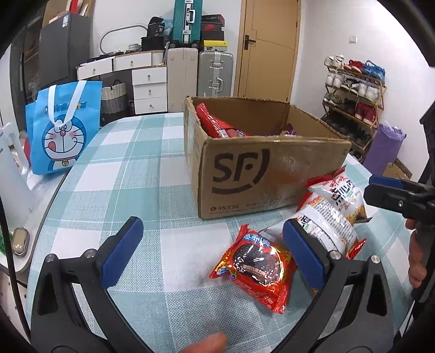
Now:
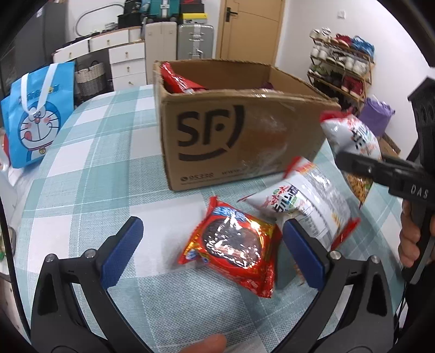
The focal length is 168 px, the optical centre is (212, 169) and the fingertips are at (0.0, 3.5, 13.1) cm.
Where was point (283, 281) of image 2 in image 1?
[295, 300]
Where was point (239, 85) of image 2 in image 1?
[262, 124]
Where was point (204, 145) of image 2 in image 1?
[235, 181]
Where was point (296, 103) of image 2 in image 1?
[313, 145]
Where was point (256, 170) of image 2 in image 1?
[275, 203]
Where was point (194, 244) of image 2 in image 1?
[224, 263]
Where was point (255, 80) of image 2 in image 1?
[276, 117]
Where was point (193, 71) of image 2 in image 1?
[222, 109]
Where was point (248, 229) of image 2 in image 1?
[270, 254]
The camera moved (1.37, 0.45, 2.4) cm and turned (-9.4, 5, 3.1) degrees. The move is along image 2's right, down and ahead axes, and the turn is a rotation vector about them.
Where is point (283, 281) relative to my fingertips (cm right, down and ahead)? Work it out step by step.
Match in image 1: (295, 300)
Lens distortion: too large to triangulate
Depth by eye ~ 11.3 cm
Right of the camera ~ 6.2 cm
Down from the camera ~ 9.9 cm
From the fingertips = (right, down, depth) - fingertips = (6.2, 9.9, 11.3) - (0.0, 3.5, 13.1) = (6.2, 6.4, -1.8) cm
Between the fingers? no
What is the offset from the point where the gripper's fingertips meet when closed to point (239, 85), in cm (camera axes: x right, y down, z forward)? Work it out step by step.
Match in image 1: (262, 124)
Lens distortion: too large to triangulate
Depth by eye ~ 26.4 cm
Right of the camera ~ 4.7 cm
Down from the camera ~ -14.6 cm
From the fingertips = (right, down, depth) - fingertips = (4.7, -14.6, 26.4) - (0.0, 3.5, 13.1) = (4.7, -18.1, 13.3) cm
Between the fingers? no
